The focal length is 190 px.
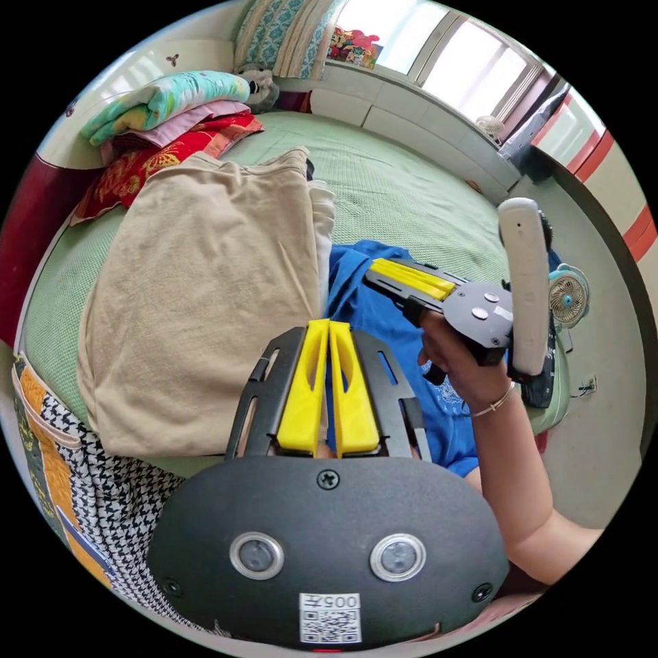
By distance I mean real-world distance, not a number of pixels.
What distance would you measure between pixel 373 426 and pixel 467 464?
392mm

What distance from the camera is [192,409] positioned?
146 mm

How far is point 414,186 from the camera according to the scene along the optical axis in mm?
572

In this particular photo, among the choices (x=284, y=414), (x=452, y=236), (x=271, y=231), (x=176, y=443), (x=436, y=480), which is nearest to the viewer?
(x=436, y=480)

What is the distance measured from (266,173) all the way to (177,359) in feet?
0.856

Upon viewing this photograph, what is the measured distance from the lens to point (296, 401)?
0.075 metres

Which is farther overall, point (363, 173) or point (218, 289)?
point (363, 173)

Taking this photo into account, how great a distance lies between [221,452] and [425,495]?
196 millimetres

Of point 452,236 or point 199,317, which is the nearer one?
point 199,317

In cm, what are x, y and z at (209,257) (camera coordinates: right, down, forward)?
(-12.6, -8.1, 16.7)

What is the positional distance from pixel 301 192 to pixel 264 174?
77 millimetres

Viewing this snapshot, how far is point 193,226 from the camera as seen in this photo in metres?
0.154

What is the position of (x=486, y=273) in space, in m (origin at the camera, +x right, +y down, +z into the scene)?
(0.514, -0.203, 0.485)

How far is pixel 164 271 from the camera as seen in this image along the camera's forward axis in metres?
0.138

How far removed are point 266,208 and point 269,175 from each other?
0.195ft

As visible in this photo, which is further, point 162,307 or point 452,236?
point 452,236

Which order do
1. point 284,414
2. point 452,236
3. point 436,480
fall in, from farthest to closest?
point 452,236, point 284,414, point 436,480

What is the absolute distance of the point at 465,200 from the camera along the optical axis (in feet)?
2.463

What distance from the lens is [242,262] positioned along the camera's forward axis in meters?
0.185

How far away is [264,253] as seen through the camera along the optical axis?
0.195 meters

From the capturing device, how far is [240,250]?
0.186 m

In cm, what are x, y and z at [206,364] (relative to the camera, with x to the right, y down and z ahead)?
(-11.5, 2.8, 15.6)

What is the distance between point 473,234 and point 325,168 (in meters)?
0.598
